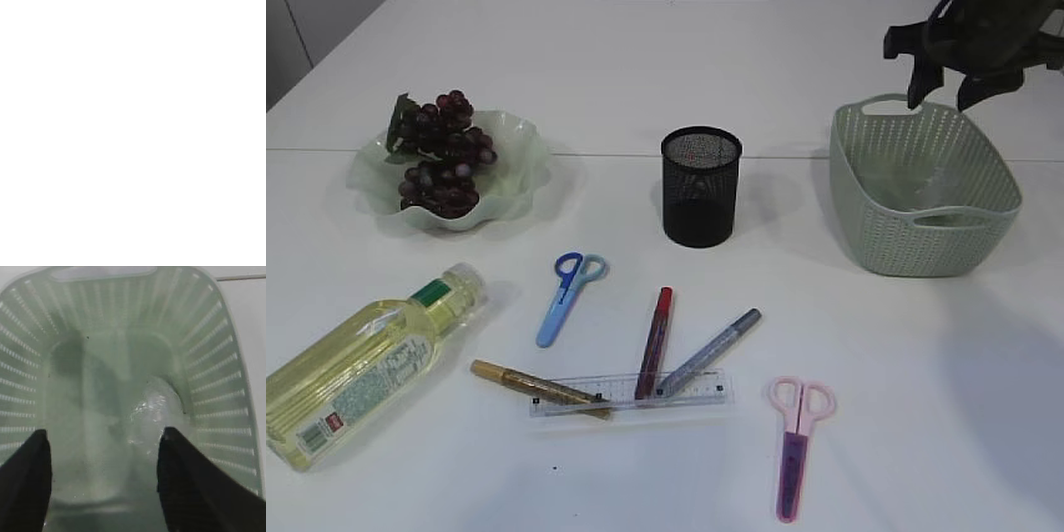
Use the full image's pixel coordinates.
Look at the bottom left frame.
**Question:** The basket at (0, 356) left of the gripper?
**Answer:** Yes

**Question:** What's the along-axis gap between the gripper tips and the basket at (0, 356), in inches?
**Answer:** 4.3 in

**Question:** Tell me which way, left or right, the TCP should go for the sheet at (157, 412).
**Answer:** Right

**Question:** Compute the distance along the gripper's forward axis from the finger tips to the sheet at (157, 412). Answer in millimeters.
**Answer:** 133 mm

